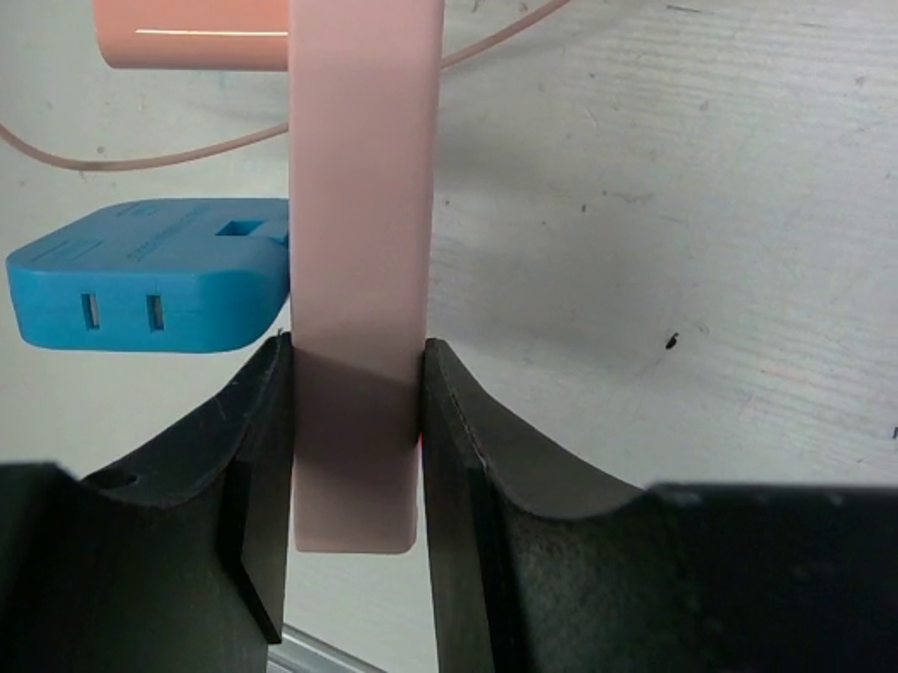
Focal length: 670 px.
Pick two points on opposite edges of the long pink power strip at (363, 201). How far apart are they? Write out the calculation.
Actual span: about 2.6 cm
Endpoints: (291, 197), (431, 205)
Apparent span = sqrt((431 - 291)^2 + (205 - 197)^2) = 140 px
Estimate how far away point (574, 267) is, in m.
0.225
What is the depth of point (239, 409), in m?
0.101
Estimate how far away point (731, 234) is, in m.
0.206
